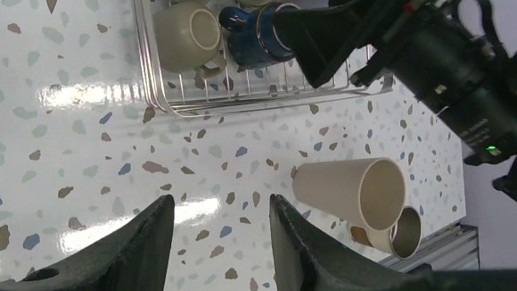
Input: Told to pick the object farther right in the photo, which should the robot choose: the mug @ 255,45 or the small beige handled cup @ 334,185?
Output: the small beige handled cup
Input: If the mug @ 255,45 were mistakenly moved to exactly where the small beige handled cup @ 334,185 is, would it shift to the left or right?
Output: right
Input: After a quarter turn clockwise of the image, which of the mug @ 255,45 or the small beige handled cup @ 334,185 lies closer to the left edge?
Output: the small beige handled cup
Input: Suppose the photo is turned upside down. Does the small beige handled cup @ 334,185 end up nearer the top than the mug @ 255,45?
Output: yes
